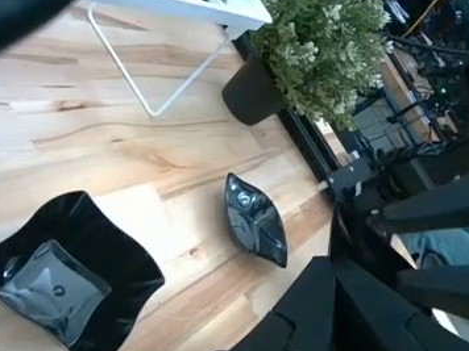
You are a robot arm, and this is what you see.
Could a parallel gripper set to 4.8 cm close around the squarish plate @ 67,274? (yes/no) no
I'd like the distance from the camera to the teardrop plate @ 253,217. Roughly 45.2 cm.
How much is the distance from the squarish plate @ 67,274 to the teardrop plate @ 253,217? 20.4 cm
